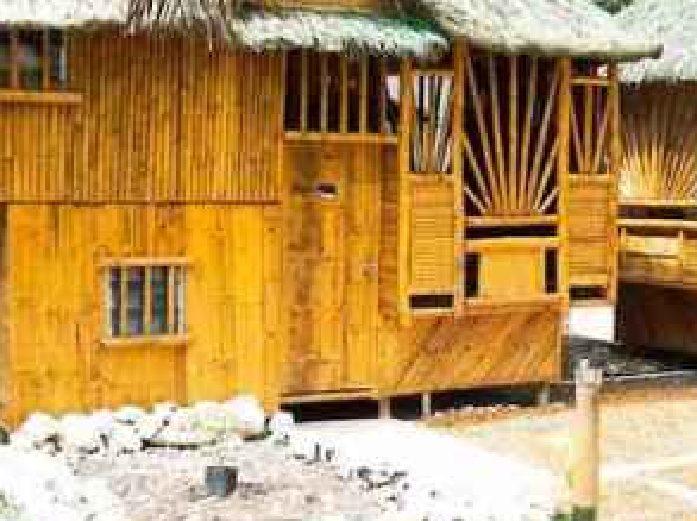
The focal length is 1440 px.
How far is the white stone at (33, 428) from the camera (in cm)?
936.7
